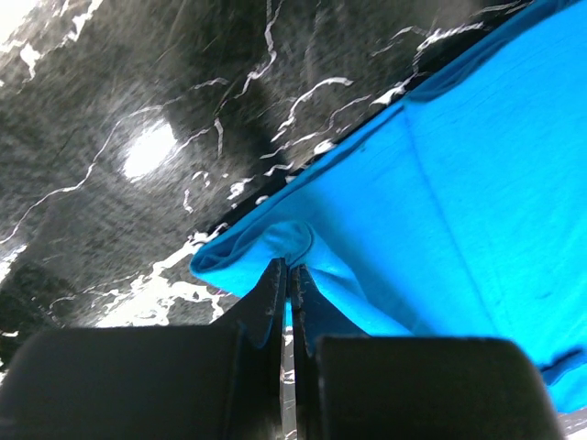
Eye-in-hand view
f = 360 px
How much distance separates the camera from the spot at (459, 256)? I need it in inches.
roughly 9.3 inches

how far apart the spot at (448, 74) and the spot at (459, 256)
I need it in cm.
roughly 12.8 centimetres

